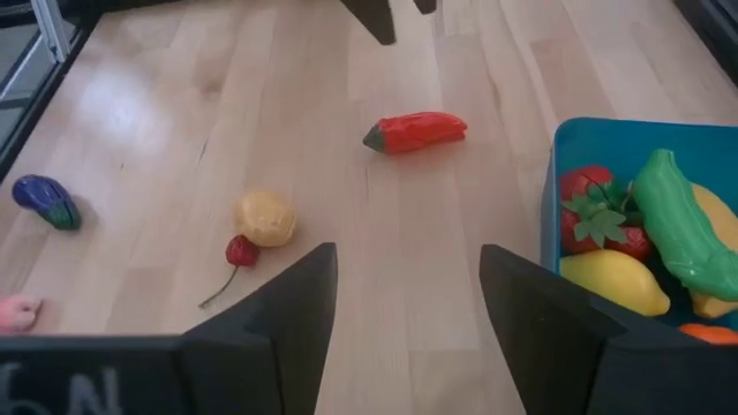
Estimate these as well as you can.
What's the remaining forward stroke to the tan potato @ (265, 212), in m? 0.16 m
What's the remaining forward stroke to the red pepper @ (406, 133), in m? 0.22 m
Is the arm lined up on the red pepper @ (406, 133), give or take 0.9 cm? No
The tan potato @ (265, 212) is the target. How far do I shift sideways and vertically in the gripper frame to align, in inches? 3 in left, then 2 in down
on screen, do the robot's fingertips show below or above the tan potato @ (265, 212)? Below
